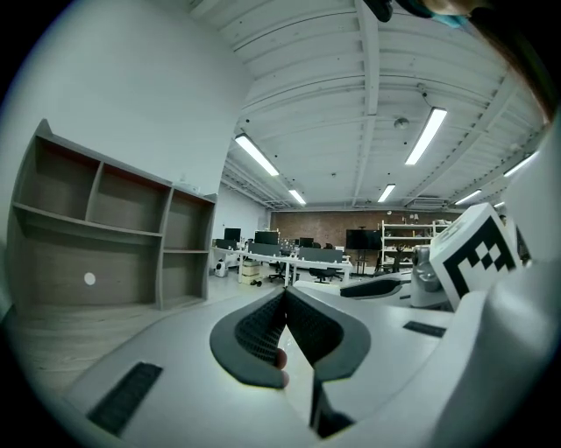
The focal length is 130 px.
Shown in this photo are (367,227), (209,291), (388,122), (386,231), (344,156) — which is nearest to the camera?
(388,122)

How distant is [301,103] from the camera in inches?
56.41

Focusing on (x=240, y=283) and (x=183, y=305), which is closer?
(x=183, y=305)

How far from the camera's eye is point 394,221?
403.0cm

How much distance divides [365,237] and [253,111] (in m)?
4.808

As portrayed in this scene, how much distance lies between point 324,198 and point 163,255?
482.1 cm

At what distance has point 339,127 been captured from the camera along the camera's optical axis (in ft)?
5.746

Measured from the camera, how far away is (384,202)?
4.188 m

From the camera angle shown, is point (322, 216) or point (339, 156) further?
point (322, 216)

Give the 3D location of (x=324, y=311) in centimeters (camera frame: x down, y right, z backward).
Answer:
(4.9, 2.4, -6.3)

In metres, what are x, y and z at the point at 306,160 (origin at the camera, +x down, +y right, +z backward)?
(-1.395, 0.554, -2.788)

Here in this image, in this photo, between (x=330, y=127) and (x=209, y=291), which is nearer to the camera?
(x=330, y=127)

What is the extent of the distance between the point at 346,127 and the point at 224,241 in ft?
12.090

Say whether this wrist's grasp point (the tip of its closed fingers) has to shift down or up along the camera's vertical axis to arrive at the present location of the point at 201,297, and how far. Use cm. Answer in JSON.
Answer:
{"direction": "down", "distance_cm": 38.3}

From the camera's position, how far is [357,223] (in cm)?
452.3

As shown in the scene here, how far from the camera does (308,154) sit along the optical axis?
2.570 m

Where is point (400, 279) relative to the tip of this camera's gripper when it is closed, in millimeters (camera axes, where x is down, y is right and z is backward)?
(15, 133, -9)

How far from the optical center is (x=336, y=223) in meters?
4.785

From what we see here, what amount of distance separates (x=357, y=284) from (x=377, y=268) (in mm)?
5177

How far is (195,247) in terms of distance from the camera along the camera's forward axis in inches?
27.79

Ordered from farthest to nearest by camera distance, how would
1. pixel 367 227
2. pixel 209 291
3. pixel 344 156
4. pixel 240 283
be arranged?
pixel 367 227 > pixel 240 283 > pixel 344 156 > pixel 209 291

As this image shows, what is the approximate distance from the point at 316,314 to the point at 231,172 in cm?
406.0

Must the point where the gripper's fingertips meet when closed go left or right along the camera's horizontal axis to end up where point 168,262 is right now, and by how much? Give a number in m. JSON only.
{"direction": "left", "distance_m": 0.603}

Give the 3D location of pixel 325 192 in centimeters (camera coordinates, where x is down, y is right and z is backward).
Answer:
(-103.7, 149.6, -432.0)

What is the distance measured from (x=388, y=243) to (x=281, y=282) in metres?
3.828

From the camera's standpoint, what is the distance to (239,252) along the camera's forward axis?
10.115 ft

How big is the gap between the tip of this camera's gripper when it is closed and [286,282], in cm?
269.7
